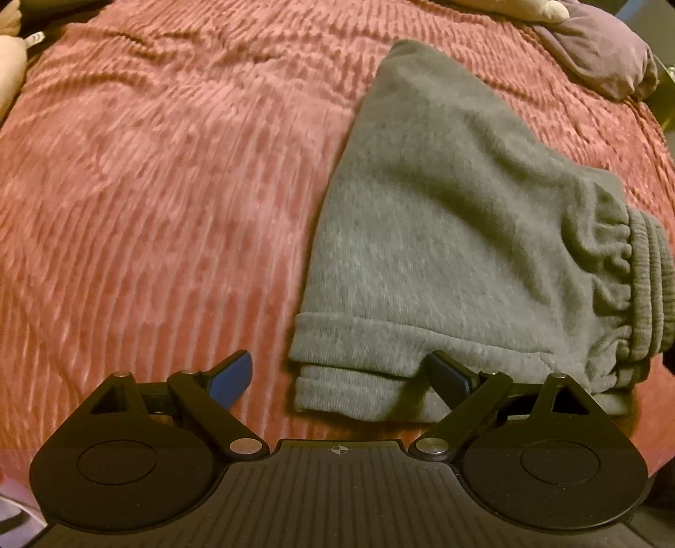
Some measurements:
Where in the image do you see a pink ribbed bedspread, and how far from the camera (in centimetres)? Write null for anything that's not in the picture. column 148, row 190, 19.6 cm
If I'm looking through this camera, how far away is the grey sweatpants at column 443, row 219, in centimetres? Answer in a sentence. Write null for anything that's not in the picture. It's about 17.9 cm away.
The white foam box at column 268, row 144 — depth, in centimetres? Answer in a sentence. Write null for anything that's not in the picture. null
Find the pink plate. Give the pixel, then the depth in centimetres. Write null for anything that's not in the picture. null
